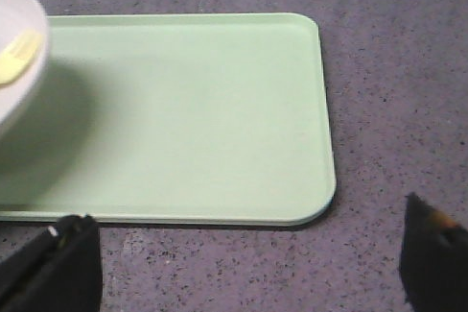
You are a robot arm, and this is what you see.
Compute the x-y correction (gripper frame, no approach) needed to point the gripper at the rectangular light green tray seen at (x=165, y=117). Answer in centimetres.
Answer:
Move 6.4 cm left and 6.7 cm down.
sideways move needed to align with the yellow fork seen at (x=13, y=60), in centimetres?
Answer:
Close to 17.3 cm left.
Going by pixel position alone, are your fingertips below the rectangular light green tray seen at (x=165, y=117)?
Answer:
Yes.
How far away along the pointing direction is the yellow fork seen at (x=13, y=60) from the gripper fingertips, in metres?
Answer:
0.250 m in the pointing direction.
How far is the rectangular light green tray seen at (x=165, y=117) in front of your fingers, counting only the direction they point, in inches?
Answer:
About 10.4 in.
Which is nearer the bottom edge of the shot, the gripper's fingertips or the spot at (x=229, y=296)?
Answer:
The spot at (x=229, y=296) is nearer the bottom of the shot than the gripper's fingertips.
